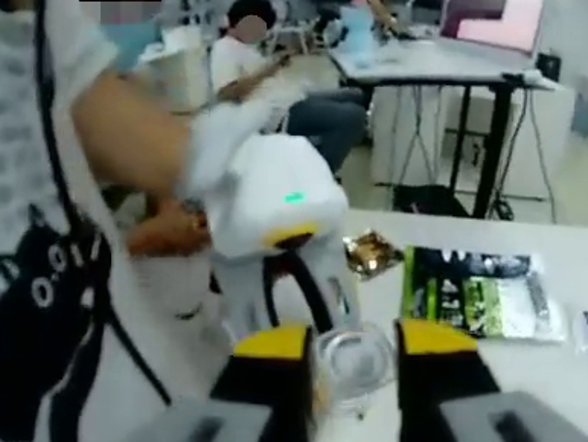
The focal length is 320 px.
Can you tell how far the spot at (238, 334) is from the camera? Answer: 18.5 cm.
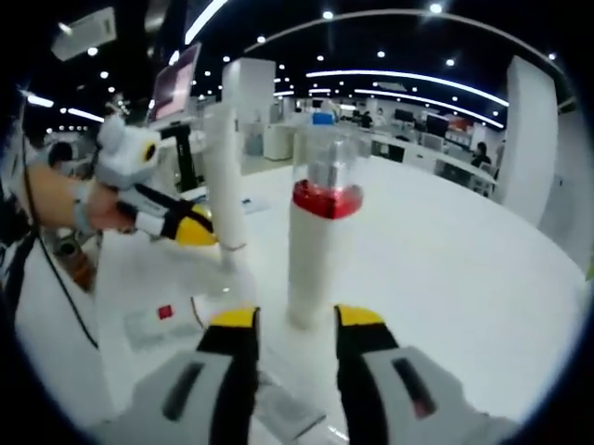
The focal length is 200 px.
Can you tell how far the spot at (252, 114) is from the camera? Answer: 383.8 cm.
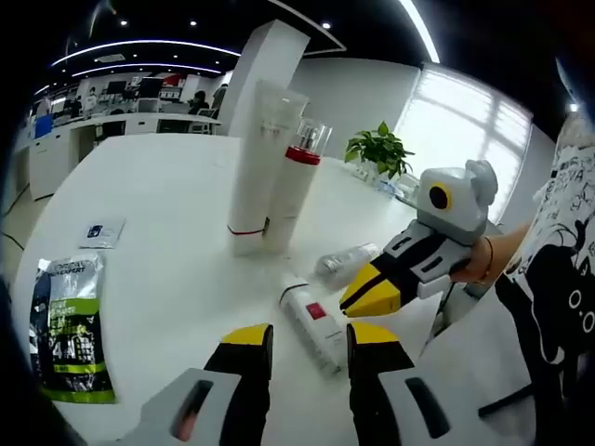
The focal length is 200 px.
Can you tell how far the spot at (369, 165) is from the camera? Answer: 103.1 cm.
